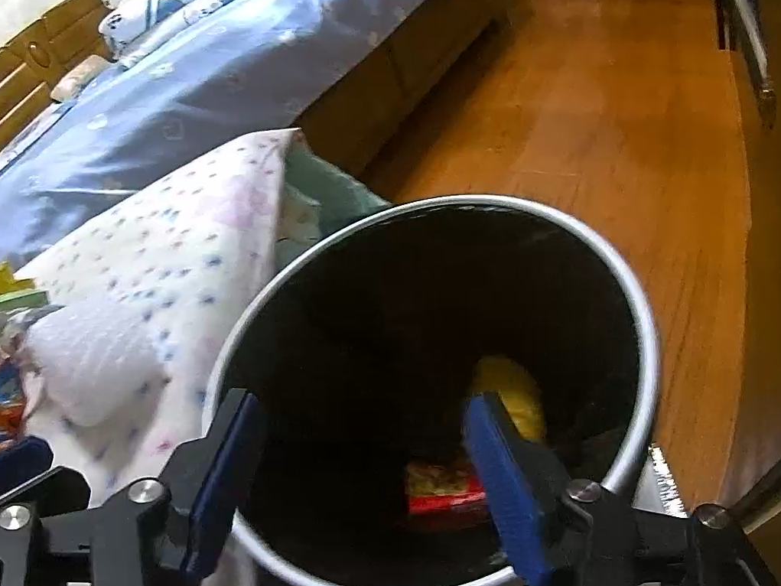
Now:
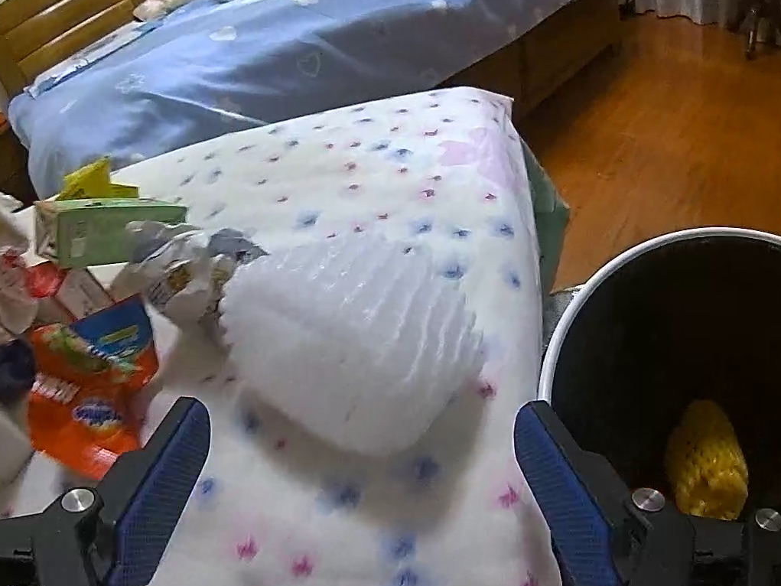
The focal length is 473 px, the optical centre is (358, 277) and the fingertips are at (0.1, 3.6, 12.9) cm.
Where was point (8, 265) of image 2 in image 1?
out of view
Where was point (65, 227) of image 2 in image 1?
out of view
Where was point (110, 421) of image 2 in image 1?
[8, 440]
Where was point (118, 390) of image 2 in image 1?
[7, 420]
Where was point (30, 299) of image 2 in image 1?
out of view
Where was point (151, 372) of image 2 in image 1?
[24, 404]
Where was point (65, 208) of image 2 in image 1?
out of view
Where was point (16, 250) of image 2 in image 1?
out of view
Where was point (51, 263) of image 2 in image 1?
out of view
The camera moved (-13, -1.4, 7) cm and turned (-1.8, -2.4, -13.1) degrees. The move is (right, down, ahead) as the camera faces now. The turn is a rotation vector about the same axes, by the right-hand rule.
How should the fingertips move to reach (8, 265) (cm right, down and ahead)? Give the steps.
Match in image 1: out of view, so can't triangulate
Estimated depth ≈ 17.5 cm
Right of the camera ≈ -16.2 cm
Down from the camera ≈ -0.6 cm
From the fingertips = (right, down, depth) − fingertips = (-16.2, -0.6, 17.5) − (0.1, 3.6, 12.9) = (-16.3, -4.2, 4.6) cm
Would the fingertips close on that exact spot? no
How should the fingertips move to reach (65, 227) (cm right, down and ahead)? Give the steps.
Match in image 1: out of view, so can't triangulate
Estimated depth ≈ 19.6 cm
Right of the camera ≈ -14.2 cm
Down from the camera ≈ -2.4 cm
From the fingertips = (right, down, depth) − fingertips = (-14.2, -2.4, 19.6) − (0.1, 3.6, 12.9) = (-14.3, -6.0, 6.7) cm
Would the fingertips close on that exact spot? no
